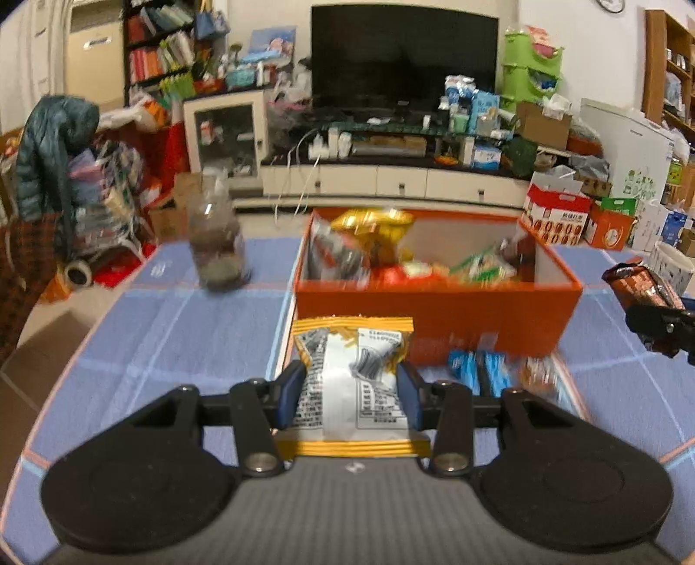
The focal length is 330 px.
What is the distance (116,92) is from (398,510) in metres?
2.473

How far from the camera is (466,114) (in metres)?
1.373

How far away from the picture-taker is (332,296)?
0.263 m

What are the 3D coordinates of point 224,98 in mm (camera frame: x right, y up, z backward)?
(-684, 968, -1340)

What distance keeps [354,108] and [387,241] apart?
153.4 cm

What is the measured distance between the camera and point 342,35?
1.319 metres

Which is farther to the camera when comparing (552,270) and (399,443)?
(552,270)

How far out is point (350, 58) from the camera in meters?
1.402

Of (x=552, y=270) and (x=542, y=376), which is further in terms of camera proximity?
(x=552, y=270)

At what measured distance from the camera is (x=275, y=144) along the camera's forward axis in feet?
5.080

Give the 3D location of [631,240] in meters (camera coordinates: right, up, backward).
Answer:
(1.643, 0.286, -1.415)

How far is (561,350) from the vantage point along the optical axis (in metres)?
0.334

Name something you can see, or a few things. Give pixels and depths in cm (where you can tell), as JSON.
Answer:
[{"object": "orange box", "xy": [435, 304], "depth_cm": 27.0}, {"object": "clear jar", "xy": [217, 244]}]

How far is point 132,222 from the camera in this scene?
1146 millimetres

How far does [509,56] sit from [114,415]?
2230 millimetres

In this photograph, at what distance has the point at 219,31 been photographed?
1.342 metres

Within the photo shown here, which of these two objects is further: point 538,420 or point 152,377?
point 152,377

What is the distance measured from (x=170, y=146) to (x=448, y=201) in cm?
148.0
